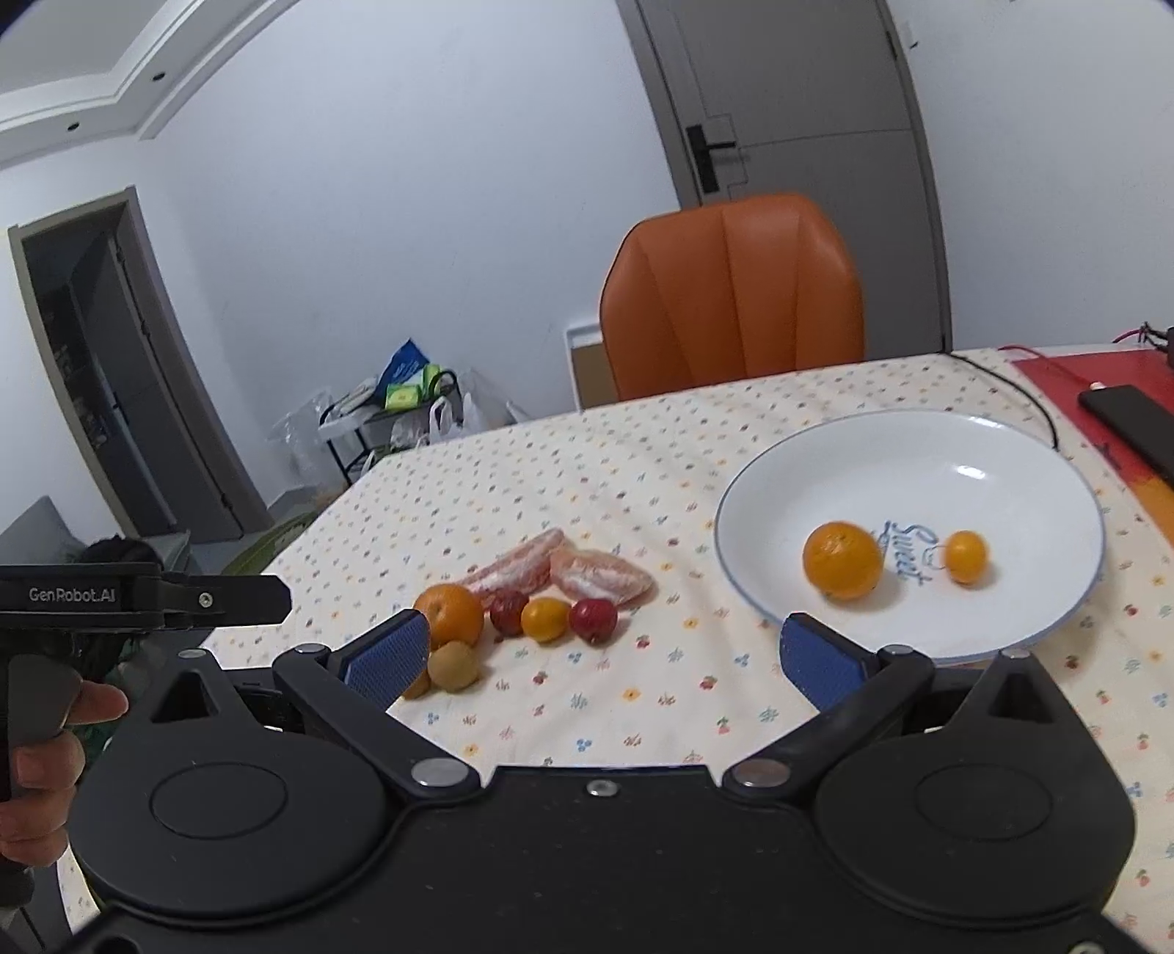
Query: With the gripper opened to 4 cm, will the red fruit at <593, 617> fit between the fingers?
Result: Yes.
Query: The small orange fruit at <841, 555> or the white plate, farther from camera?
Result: The white plate.
